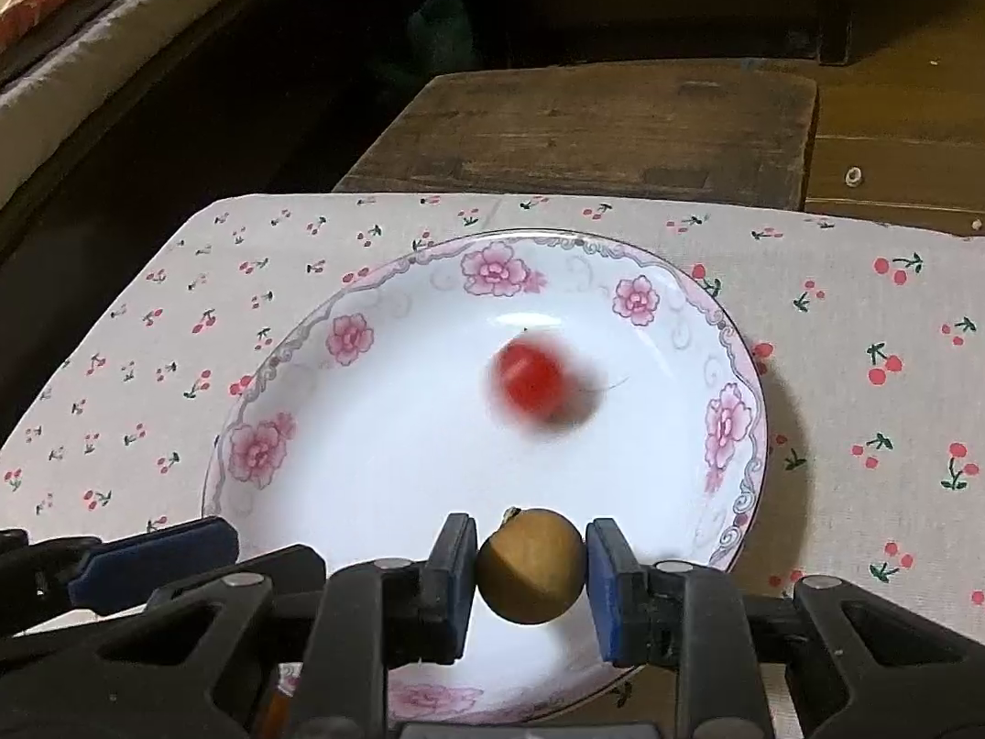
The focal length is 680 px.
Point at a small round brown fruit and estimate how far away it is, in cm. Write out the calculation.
Pixel: (530, 568)
Edges: (530, 509), (530, 624)
Size in the image = 624 - 509 = 115 px
Physical size ~ 2.3 cm
Distance from the camera = focal length * physical size / size in the image = 680 * 2.3 / 115 = 13.6 cm
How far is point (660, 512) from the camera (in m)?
0.20
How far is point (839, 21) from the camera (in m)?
0.78
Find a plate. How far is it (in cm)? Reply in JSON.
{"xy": [265, 448], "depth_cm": 24.2}
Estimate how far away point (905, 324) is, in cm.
22.6
